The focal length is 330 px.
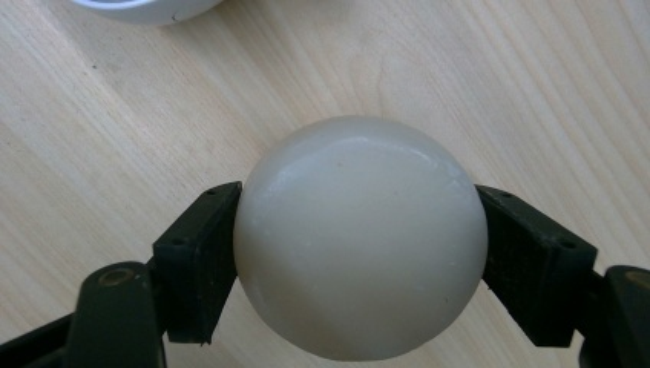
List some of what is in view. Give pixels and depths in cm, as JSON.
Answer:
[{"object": "pale wooden table", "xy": [94, 154], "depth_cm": 14.8}, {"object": "white ball", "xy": [361, 236], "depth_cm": 7.8}]

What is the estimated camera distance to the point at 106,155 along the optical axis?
0.487 feet

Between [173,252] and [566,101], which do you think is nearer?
[173,252]

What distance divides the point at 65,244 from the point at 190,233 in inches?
4.96

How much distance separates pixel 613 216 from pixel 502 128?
8.1cm

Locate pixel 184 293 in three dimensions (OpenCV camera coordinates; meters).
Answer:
(-0.029, 0.022, 0.068)

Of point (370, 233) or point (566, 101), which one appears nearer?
point (370, 233)

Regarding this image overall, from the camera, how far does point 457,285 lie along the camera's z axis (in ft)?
0.271

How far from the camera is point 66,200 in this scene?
0.151 metres

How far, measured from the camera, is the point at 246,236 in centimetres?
8.2

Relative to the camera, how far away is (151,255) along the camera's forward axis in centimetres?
15.7

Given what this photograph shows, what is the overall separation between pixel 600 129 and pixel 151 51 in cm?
21.5

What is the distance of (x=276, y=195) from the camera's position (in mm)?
78

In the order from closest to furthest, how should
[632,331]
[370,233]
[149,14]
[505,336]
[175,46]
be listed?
[632,331] < [370,233] < [149,14] < [175,46] < [505,336]

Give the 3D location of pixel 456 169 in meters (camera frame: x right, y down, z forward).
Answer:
(0.032, -0.004, 0.081)

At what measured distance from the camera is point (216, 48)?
0.145 m

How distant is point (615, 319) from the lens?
57 millimetres

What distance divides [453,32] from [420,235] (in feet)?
0.376
